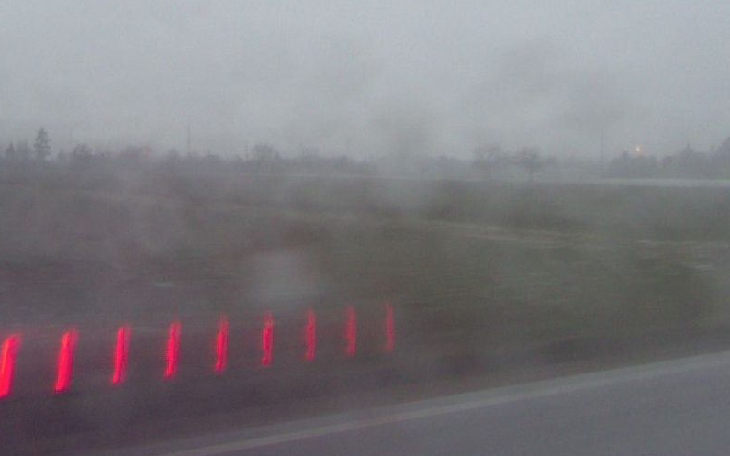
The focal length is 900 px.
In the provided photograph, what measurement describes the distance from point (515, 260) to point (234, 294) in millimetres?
26316

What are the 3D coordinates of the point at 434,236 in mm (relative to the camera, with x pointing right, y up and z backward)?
(221, -23, -3122)

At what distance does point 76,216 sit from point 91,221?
1.7 inches

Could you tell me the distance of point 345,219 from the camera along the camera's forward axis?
9.53ft

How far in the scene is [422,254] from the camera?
9.93 feet

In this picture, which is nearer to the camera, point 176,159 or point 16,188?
point 16,188

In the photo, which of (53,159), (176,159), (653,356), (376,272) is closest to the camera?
(53,159)

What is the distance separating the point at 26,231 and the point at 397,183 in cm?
131

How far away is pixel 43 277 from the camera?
210 cm

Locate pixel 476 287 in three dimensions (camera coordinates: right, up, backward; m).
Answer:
(0.34, -0.18, -3.05)

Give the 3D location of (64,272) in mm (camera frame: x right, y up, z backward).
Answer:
(-747, -113, -2183)

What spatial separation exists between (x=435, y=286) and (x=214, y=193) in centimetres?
88

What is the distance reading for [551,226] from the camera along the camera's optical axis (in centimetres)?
3984

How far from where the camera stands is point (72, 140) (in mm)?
2286

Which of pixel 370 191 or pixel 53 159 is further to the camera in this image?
pixel 370 191

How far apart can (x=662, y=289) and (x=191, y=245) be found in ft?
69.9

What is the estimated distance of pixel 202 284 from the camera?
8.29 feet

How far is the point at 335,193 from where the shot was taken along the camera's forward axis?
279 cm

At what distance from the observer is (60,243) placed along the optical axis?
6.98 feet

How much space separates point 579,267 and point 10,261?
26.3m

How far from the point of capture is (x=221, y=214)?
106 inches

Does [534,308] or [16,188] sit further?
[534,308]

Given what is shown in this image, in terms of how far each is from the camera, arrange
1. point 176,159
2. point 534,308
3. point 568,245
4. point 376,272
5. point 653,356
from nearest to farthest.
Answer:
1. point 176,159
2. point 376,272
3. point 653,356
4. point 534,308
5. point 568,245
